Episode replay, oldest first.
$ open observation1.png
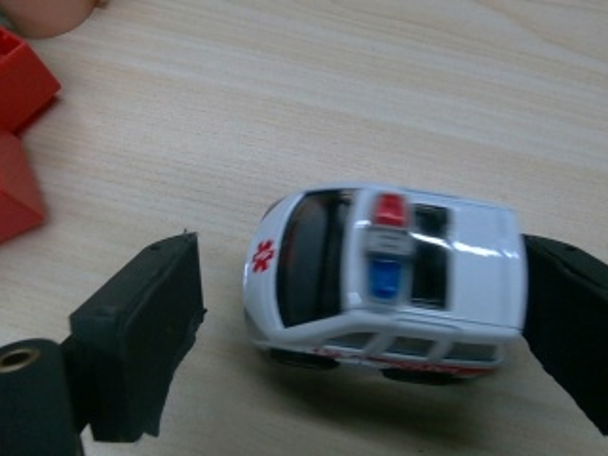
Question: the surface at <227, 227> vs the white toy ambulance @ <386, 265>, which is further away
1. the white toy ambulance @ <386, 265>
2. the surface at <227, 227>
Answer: 2. the surface at <227, 227>

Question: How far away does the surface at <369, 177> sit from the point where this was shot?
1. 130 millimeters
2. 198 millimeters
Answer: 1. 130 millimeters

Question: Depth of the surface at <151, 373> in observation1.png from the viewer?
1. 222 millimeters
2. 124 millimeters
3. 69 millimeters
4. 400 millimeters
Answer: 3. 69 millimeters

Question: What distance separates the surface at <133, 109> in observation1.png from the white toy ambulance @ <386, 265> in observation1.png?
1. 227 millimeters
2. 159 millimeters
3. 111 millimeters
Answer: 3. 111 millimeters

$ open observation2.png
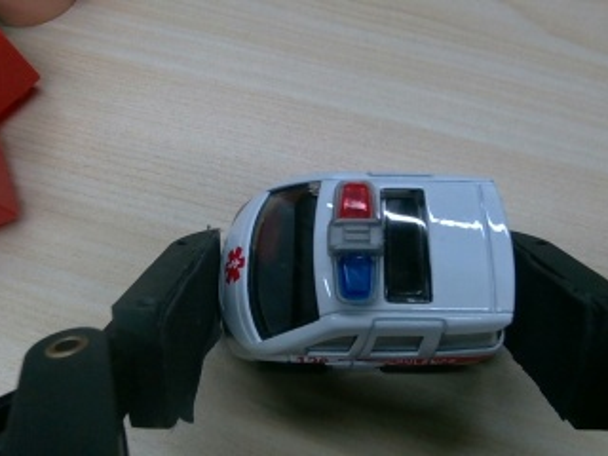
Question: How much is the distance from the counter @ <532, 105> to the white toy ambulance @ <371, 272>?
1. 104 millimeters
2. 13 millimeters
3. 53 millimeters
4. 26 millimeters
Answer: 1. 104 millimeters

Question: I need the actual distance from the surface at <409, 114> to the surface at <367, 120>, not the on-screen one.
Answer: 14 millimeters.

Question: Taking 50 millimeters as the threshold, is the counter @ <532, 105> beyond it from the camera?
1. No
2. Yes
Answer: 2. Yes

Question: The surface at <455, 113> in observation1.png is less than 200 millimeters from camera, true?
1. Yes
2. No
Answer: 1. Yes

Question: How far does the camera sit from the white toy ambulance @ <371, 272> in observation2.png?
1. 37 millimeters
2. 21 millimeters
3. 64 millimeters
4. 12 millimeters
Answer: 3. 64 millimeters

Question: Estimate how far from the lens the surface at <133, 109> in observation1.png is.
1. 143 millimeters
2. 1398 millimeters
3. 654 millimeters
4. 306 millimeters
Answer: 1. 143 millimeters

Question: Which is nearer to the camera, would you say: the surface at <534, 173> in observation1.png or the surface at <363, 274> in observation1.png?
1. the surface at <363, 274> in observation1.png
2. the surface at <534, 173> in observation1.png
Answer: 1. the surface at <363, 274> in observation1.png

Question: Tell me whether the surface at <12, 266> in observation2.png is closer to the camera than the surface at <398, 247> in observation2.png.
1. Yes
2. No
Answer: 2. No

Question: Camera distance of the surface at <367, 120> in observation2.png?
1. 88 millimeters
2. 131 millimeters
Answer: 2. 131 millimeters

